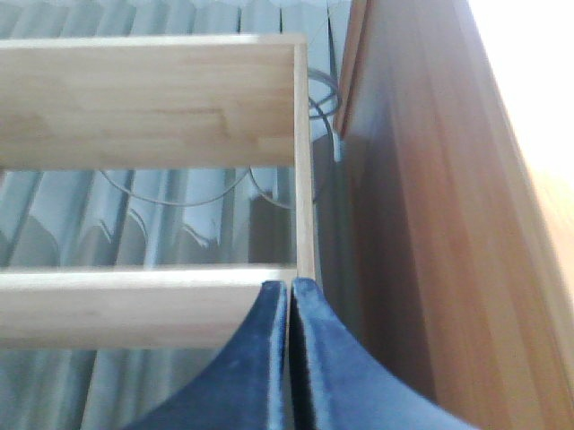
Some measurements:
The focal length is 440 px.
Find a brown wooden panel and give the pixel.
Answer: (430,224)
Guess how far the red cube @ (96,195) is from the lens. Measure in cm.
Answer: No red cube in this image.
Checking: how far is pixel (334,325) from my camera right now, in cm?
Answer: 9.1cm.
